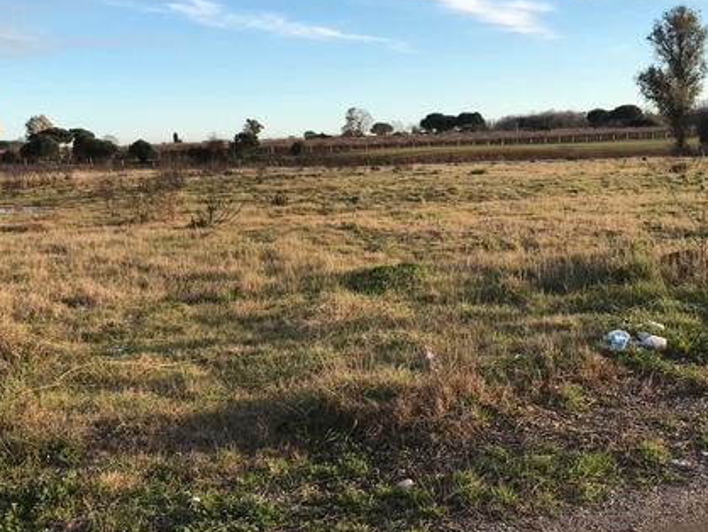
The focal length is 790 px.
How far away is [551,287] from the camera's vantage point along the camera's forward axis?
35.4 feet

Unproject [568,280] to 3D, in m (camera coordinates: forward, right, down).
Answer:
(10.82, 2.97, 0.20)

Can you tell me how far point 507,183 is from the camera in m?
33.5

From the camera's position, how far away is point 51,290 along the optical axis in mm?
12541

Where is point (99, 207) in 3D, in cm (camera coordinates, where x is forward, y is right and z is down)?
(2962, -930, -214)

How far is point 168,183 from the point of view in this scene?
35932 mm

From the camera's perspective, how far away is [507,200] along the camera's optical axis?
2707 centimetres

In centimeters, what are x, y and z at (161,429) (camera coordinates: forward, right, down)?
(583, -139, 118)

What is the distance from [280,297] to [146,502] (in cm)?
711

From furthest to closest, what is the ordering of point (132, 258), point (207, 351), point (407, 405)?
point (132, 258) > point (207, 351) > point (407, 405)

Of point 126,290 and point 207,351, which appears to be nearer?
point 207,351

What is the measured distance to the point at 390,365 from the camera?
7.11 meters

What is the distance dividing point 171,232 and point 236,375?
46.2 ft

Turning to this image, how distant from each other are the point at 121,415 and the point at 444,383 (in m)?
2.47

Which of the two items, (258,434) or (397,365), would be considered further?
(397,365)

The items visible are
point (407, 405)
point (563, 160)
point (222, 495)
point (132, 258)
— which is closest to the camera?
point (222, 495)

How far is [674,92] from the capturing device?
220 ft

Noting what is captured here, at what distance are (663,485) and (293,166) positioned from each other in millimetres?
51941

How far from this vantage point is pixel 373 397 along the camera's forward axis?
19.5ft

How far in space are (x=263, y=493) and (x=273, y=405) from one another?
1.47 m

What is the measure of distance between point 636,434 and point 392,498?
183 cm

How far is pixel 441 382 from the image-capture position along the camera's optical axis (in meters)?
5.90

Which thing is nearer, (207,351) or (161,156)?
(207,351)
